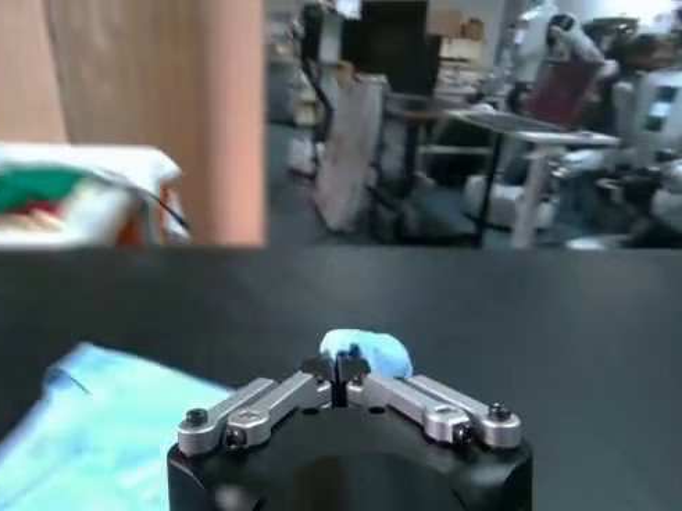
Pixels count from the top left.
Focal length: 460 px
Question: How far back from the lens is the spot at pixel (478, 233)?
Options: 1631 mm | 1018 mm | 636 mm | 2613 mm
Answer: 2613 mm

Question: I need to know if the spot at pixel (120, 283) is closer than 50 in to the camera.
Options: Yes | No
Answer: Yes

